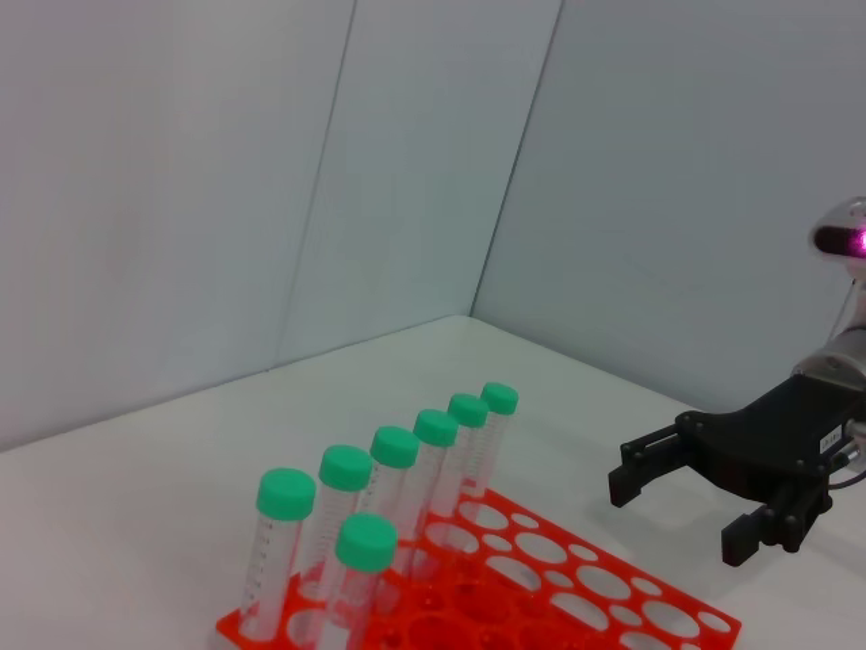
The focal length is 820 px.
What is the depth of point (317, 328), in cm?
73.7
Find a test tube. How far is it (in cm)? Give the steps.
Location: (347, 466)
Opposite edges: (313, 599), (351, 446)
Span in the image = √((351 - 313)² + (599 - 446)²) = 158 px
Actual span ≈ 6.3 cm
Depth = focal length × actual span / span in the image = 820 × 6.3 / 158 = 32.7 cm
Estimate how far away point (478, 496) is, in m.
0.461
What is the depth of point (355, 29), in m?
0.624
